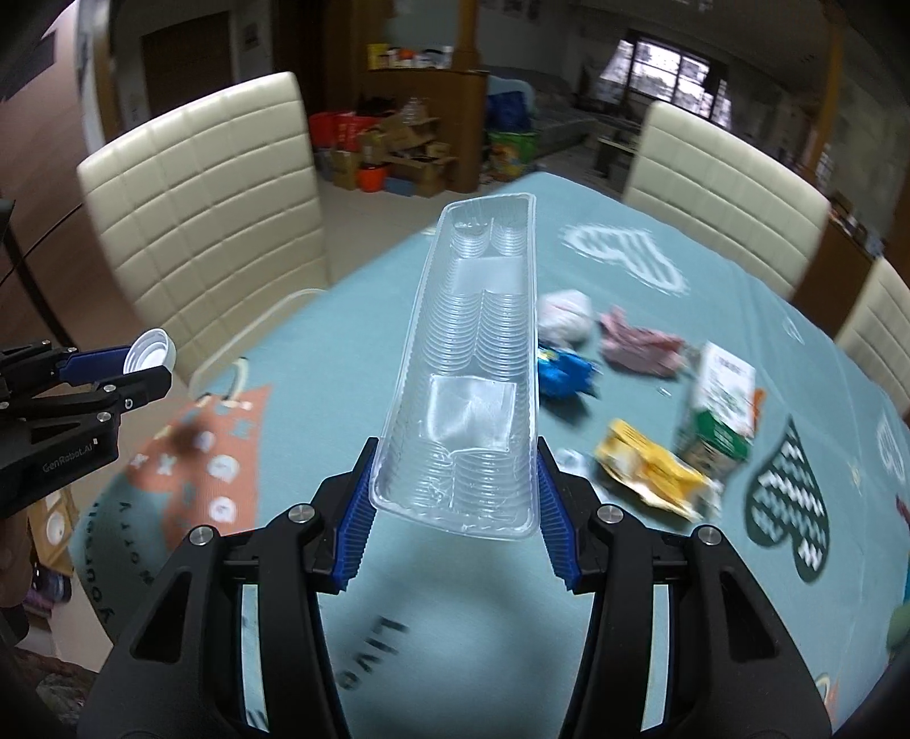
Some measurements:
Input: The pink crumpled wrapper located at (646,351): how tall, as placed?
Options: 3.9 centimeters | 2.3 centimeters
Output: 3.9 centimeters
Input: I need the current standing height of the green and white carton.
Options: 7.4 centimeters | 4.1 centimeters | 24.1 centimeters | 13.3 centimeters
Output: 4.1 centimeters
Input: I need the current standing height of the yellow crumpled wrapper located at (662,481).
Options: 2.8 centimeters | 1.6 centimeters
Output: 2.8 centimeters
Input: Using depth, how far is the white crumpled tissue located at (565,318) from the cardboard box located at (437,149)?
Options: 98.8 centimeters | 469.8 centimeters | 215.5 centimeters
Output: 215.5 centimeters
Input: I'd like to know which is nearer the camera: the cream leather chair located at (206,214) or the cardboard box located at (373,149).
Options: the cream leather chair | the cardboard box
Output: the cream leather chair
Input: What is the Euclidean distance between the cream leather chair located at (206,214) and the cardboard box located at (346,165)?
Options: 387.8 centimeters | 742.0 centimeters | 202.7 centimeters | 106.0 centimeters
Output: 202.7 centimeters
